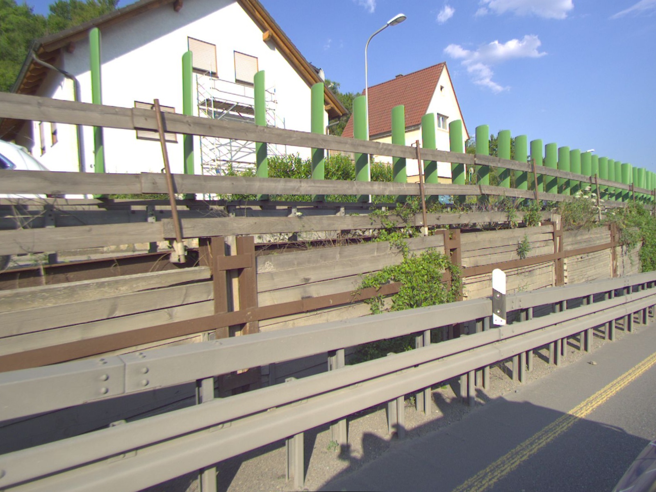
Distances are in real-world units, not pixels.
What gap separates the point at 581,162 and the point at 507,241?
14.6 feet

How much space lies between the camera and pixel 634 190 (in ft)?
36.5

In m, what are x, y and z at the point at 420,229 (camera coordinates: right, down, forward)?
(1.20, -0.20, 5.24)

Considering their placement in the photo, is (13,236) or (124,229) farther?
(124,229)

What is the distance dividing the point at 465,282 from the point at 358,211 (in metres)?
1.82

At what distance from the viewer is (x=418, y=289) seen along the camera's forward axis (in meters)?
4.37

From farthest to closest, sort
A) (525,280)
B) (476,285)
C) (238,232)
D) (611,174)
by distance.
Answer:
(611,174) > (525,280) > (476,285) > (238,232)

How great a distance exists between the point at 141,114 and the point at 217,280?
1.30m

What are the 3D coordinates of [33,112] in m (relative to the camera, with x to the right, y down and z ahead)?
(-1.87, -0.82, 2.61)

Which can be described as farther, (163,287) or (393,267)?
(393,267)

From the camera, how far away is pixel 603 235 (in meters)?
8.37

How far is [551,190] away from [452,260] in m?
4.42

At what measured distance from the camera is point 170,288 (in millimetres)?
2911

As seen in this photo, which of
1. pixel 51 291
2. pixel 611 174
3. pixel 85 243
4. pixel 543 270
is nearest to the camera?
pixel 51 291

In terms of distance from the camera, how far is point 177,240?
136 inches

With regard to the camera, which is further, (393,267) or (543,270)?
(543,270)

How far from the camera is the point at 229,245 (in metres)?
3.22

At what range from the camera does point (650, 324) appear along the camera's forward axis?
287 inches

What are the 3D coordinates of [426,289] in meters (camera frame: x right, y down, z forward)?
(1.07, 0.46, 4.40)

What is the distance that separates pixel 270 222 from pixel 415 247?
184 cm

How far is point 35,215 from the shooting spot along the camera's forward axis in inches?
110

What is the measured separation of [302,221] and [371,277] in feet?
2.93

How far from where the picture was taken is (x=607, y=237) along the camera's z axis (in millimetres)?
8420
